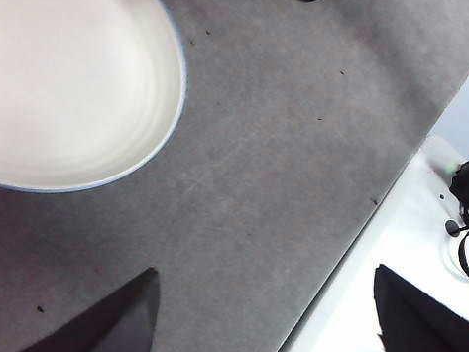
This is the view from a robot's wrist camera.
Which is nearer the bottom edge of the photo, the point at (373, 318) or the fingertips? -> The point at (373, 318) is closer to the bottom edge than the fingertips.
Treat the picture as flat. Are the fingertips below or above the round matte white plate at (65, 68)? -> In the picture, the fingertips are below the round matte white plate at (65, 68).
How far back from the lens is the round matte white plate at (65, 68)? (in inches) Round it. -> 12 inches.
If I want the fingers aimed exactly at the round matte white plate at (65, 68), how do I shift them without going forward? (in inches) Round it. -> Left: 6 inches / up: 1 inch.
